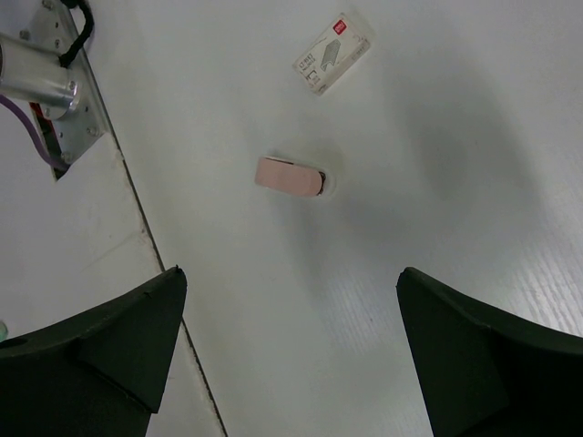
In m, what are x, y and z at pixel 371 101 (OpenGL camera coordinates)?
(0.056, 0.093, -0.275)

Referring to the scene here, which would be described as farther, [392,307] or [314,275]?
[314,275]

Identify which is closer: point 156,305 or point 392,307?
point 156,305

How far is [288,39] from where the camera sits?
30.4 centimetres

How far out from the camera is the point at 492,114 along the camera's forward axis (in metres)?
0.238

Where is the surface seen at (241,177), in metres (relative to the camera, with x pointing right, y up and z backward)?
(-0.053, 0.042, -0.336)

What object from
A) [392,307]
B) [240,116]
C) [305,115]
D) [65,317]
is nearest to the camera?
[392,307]

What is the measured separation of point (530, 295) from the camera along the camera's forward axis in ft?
0.771

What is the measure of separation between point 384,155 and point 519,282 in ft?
0.420

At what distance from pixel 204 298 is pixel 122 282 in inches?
4.87

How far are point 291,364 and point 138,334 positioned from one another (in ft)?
0.806

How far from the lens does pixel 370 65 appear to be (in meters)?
0.273

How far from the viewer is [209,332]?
1.210 ft

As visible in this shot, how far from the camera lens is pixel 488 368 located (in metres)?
0.080

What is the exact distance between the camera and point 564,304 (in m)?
0.227

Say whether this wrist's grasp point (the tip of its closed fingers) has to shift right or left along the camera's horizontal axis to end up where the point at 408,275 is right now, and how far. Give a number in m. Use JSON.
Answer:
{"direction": "right", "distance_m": 0.045}

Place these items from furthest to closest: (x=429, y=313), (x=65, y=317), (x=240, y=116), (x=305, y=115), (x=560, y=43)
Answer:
(x=65, y=317) → (x=240, y=116) → (x=305, y=115) → (x=560, y=43) → (x=429, y=313)

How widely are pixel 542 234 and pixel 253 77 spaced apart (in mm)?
259

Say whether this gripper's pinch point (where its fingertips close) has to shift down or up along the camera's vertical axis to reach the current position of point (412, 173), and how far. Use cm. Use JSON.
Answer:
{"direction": "up", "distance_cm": 5.8}

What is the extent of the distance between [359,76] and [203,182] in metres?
0.179

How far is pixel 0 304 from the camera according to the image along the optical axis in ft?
1.850

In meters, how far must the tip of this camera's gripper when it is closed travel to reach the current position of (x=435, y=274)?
0.154

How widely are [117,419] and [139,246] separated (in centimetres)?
34.0

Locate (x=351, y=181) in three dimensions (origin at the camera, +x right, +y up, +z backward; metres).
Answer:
(0.042, 0.033, -0.287)

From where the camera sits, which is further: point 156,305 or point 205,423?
point 205,423

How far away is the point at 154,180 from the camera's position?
1.279 ft

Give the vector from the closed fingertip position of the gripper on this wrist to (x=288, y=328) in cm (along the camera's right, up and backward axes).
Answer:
(-0.6, -7.4, -17.5)
